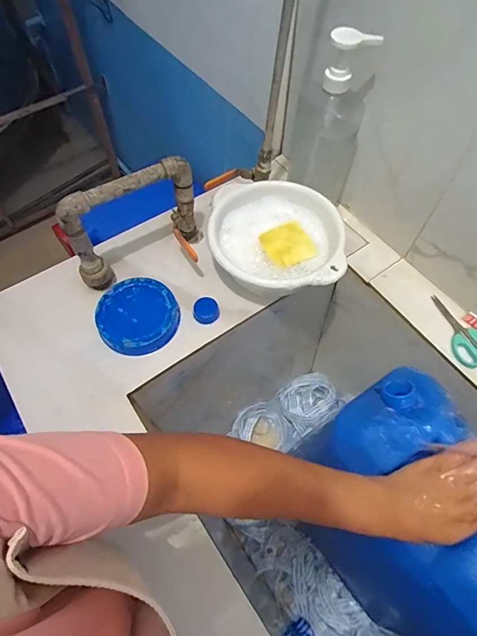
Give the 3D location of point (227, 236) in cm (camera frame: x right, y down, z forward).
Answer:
(-1.8, -13.0, 61.4)

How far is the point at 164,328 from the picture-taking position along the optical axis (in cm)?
56.4

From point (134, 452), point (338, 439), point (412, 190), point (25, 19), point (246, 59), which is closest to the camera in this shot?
point (134, 452)

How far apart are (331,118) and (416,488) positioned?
488 millimetres

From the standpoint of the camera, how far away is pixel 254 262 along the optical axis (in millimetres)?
603

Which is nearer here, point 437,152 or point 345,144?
point 437,152

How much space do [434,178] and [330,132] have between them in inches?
6.37

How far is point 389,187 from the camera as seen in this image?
0.602m

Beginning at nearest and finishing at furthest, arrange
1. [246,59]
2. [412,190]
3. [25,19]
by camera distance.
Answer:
[412,190] → [246,59] → [25,19]

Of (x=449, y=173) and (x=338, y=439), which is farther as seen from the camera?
(x=449, y=173)

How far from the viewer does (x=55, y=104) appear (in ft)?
5.137

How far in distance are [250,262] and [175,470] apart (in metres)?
0.362

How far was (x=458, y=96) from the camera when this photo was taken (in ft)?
1.550

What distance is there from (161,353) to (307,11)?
0.563 meters

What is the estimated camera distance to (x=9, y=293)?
2.030 ft

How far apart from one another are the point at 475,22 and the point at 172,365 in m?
0.554

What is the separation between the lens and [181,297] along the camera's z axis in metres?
0.612

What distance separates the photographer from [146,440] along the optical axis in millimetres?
326

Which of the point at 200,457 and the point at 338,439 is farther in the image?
the point at 338,439

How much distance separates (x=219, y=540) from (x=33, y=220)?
1639 millimetres

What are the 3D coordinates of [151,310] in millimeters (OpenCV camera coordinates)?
(-130, -11, 577)

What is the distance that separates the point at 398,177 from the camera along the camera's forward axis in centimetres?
58.1

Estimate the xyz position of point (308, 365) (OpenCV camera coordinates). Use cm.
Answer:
(17.3, 11.6, 94.8)
